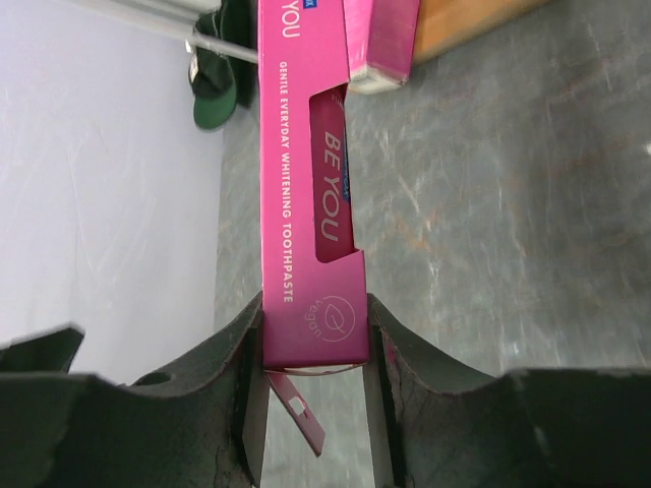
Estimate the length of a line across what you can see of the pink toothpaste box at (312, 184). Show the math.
Actual span ≈ 2.9 cm
Opposite edges: (261, 186), (348, 184)
Span in the image = sqrt((348 - 261)^2 + (186 - 184)^2) = 87 px
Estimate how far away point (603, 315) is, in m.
0.154
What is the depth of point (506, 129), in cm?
19.6
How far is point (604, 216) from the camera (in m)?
0.155
